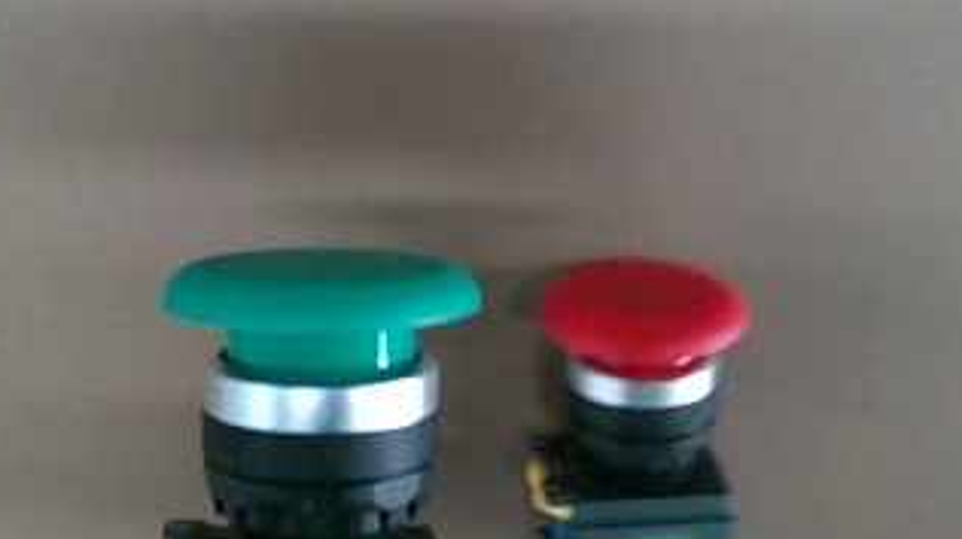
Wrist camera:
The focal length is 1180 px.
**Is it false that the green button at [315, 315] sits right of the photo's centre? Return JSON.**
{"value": "yes"}

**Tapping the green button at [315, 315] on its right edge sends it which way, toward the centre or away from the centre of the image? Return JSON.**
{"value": "away from the centre"}

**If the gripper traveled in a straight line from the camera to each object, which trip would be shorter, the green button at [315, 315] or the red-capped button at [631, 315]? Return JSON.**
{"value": "the green button"}

